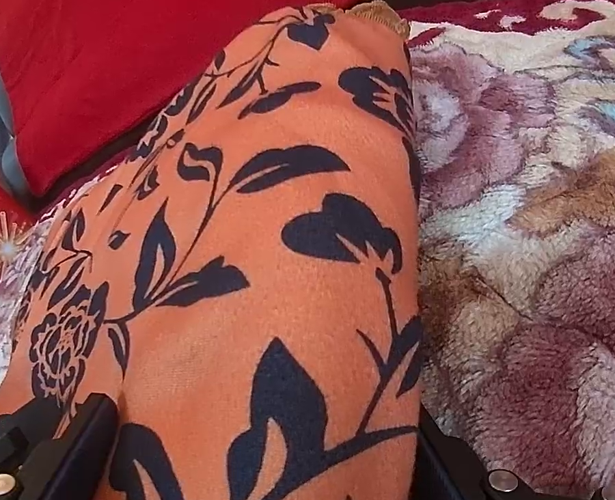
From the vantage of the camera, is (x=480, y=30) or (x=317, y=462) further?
(x=480, y=30)

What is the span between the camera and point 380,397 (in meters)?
0.079

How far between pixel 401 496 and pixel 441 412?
3.7 centimetres

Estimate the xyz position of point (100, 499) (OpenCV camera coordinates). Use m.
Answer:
(-0.048, 0.059, 0.078)

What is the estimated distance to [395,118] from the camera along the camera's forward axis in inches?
4.99

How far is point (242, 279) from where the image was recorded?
94 mm

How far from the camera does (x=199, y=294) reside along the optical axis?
9.8 centimetres

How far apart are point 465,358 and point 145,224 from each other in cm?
11.4

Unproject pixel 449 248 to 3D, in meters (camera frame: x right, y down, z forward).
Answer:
(0.048, -0.001, 0.137)

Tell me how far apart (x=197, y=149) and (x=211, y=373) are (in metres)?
0.089

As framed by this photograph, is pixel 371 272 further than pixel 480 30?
No

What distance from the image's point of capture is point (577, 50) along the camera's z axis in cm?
16.4

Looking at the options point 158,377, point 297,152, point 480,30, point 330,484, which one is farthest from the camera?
point 480,30

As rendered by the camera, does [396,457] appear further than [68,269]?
No

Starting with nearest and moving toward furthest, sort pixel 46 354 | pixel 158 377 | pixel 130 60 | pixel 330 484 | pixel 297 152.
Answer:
1. pixel 330 484
2. pixel 158 377
3. pixel 297 152
4. pixel 46 354
5. pixel 130 60

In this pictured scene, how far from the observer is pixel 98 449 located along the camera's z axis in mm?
82

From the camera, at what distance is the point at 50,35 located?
0.504m

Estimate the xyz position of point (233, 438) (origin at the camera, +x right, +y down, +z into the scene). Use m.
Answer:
(-0.013, 0.035, 0.073)

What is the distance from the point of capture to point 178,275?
109 millimetres

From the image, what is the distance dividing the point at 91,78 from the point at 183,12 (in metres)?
0.183

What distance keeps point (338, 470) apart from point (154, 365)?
1.94 inches

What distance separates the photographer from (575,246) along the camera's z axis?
4.38 inches

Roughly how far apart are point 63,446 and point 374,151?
0.351ft
